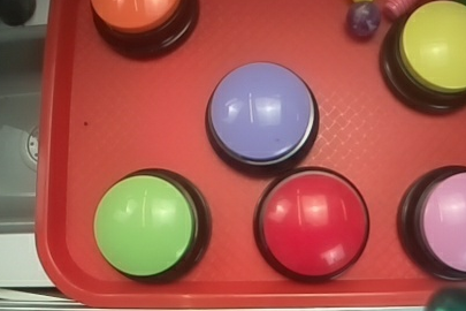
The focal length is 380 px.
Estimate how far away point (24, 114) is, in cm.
30.9
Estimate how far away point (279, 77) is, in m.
0.27
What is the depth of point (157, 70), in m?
0.31
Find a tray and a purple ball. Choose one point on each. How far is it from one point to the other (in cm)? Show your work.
Tray: pixel (119, 116), depth ~ 30.5 cm
Purple ball: pixel (365, 16), depth ~ 28.4 cm
Difference in the image plane ~ 20.9 cm
Depth difference = 30.5 - 28.4 = 2.1 cm
Straight-line distance = sqrt(difference in the image plane**2 + depth difference**2) = sqrt(20.9**2 + 2.1**2) = 21.0 cm
